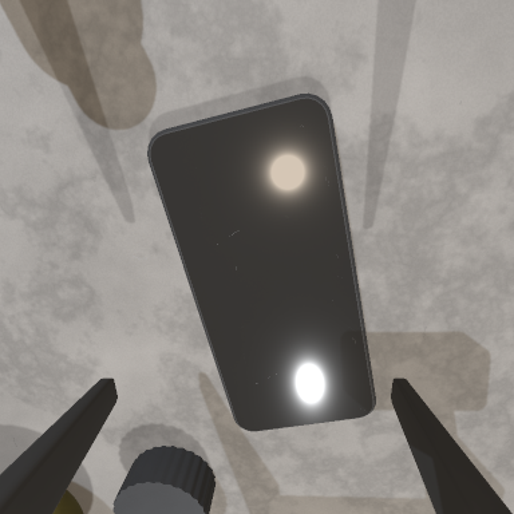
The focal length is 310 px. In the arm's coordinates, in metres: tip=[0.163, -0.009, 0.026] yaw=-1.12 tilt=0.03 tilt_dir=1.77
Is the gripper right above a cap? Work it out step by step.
Cap: at (166, 483)
Where the gripper would land: (262, 323)
Error right in the image ≈ -0.053 m
Error up in the image ≈ -0.089 m
Image right, in the arm's axes = (cos(yaw), sin(yaw)) = (cos(-1.12), sin(-1.12)) = (0.436, -0.900)
Image up, in the arm's axes = (-sin(yaw), cos(yaw)) = (0.900, 0.436)
Move = error right * image right + error up * image up = -0.053 * (0.436, -0.900) + (-0.089) * (0.900, 0.436) = (-0.103, 0.009) m
Goal = tip + move = (0.163, -0.009) + (-0.103, 0.009) = (0.060, 0.000) m
Distance to move = sqrt((-0.103)^2 + 0.009^2) = 0.103 m
Lined up (within 0.02 m)? 0.103 >= 0.02, so no
